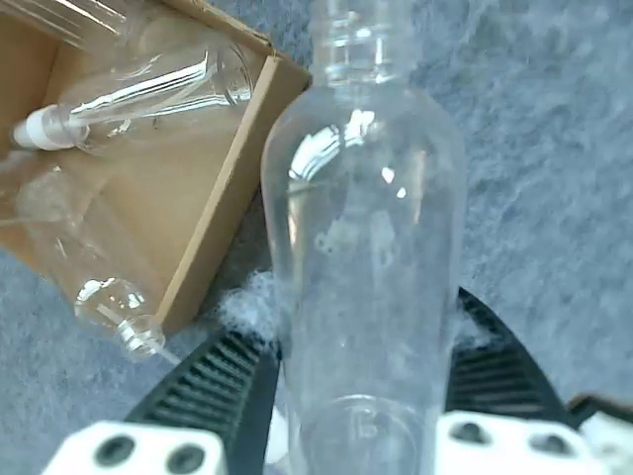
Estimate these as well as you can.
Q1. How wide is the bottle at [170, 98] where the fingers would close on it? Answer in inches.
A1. 1.7 in

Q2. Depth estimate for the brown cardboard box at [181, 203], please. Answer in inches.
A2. 9.4 in

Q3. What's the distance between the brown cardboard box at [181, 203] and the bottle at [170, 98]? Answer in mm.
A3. 53 mm

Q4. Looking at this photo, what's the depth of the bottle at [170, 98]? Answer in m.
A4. 0.222 m

